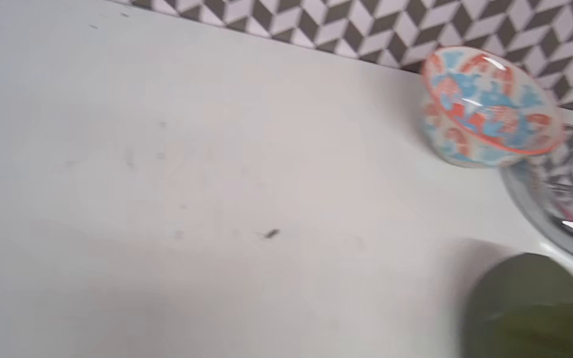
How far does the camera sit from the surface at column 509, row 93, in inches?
I'd say 17.1 in.
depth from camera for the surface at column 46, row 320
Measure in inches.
Roughly 8.5 in.
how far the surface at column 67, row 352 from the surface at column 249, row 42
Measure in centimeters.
It's about 34.3 cm.
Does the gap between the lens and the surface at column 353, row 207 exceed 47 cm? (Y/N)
N
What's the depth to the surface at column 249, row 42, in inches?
Roughly 17.8 in from the viewpoint.
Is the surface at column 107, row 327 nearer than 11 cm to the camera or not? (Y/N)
N
